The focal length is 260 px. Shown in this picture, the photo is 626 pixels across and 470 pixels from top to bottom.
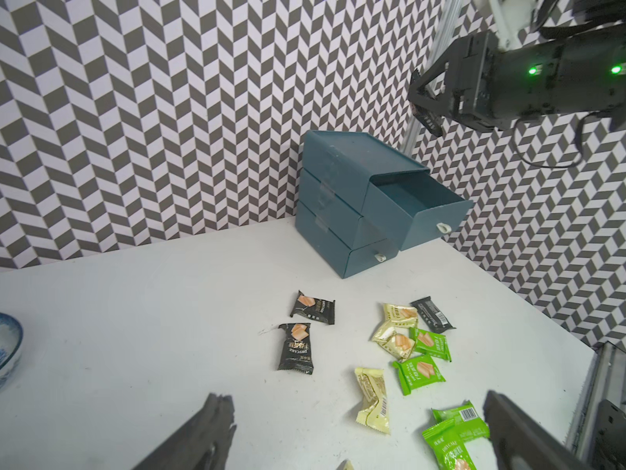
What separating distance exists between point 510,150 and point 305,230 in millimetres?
576

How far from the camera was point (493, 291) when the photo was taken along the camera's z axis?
2.052 ft

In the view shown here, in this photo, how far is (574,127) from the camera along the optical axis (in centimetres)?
54.0

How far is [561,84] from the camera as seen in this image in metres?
0.207

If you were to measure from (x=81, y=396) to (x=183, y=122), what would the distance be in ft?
1.317

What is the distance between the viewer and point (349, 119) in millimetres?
710

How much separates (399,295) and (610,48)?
0.462m

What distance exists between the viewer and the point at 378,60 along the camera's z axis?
0.670 meters

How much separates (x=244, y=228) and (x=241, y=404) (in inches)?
15.19

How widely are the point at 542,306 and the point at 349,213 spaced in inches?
23.96

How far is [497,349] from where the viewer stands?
483 millimetres

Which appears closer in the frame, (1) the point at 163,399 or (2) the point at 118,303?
(1) the point at 163,399

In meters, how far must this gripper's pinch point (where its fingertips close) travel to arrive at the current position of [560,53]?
0.306

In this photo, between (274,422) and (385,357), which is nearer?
(274,422)

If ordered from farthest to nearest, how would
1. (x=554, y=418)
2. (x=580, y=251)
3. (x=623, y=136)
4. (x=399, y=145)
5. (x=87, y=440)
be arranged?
(x=399, y=145) → (x=580, y=251) → (x=623, y=136) → (x=554, y=418) → (x=87, y=440)

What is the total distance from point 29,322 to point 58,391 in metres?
0.126

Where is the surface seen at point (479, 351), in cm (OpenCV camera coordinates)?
(32.7, 21.3, 47.2)

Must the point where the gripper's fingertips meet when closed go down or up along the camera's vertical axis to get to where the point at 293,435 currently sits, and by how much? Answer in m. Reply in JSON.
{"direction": "down", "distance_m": 0.186}

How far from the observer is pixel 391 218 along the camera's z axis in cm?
43.2

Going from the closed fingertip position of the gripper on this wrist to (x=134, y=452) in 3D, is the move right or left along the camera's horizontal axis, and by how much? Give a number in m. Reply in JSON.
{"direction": "left", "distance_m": 0.205}

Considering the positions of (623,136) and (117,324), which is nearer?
(117,324)

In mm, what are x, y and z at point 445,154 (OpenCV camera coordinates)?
(427, -240, 807)

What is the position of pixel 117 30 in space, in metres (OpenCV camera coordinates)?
(-0.261, -0.258, 0.403)

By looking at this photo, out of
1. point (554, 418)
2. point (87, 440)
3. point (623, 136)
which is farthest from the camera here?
point (623, 136)

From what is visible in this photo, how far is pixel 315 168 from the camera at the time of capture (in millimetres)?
554

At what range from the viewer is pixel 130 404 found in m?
0.338

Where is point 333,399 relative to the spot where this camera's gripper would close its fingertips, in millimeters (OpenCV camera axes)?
(21, 169, 279)
